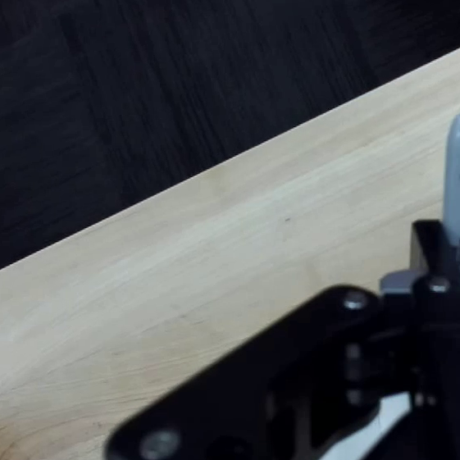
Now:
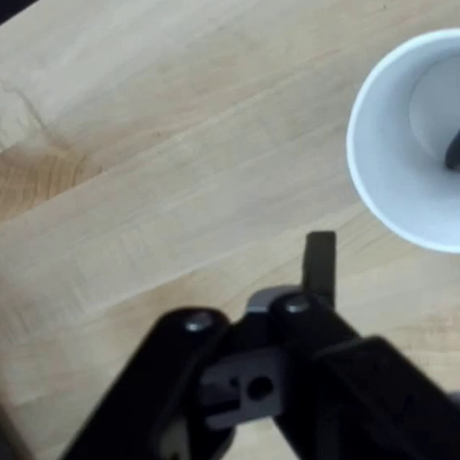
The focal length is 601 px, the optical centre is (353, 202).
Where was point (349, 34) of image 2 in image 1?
hidden
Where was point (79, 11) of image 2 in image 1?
[37, 286]
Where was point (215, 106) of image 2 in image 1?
hidden
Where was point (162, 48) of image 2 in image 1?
[118, 331]
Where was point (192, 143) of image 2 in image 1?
hidden
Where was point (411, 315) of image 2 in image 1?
out of view
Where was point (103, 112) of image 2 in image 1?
[43, 394]
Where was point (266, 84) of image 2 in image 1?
hidden
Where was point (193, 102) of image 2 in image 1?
[142, 391]
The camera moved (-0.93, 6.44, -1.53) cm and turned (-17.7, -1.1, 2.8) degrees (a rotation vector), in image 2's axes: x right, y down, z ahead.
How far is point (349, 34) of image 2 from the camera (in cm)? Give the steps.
Same point in image 1: hidden, so can't triangulate
Estimated depth ≈ 33.4 cm
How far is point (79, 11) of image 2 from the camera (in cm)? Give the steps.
Same point in image 1: (37, 286)
Lens distortion: small
With the camera's turn undone = (37, 286) rotated by (17.7, 1.1, -2.8) degrees = (51, 114)
Parallax in y = 114 - 11 = 103 px
Pixels from centre = 114 - 202 = -88 px
Depth = (focal length · move down - pixels from centre · move ahead) / parallax = (601 · 6.44 - (-88) · (-1.53)) / 103 = (3870.44 - 134.64) / 103 = 3735.8 / 103 = 36.3 cm
